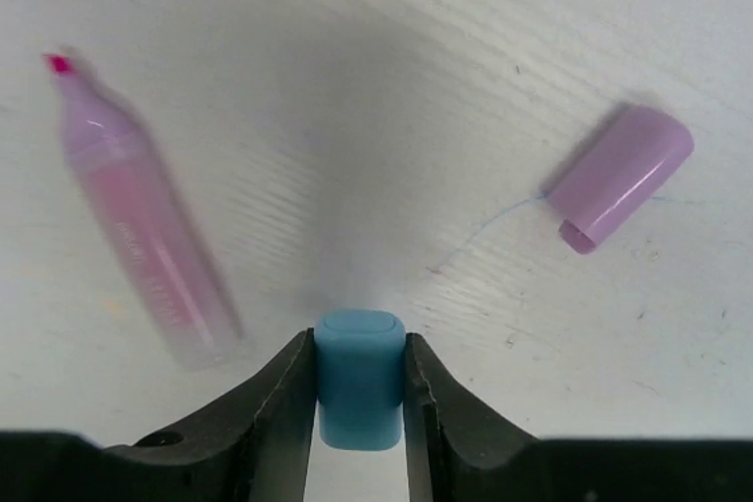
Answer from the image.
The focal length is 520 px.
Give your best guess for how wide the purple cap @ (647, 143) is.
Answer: 2.2cm
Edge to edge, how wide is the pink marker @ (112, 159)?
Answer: 2.4cm
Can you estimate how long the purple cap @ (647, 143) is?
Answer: 4.5cm
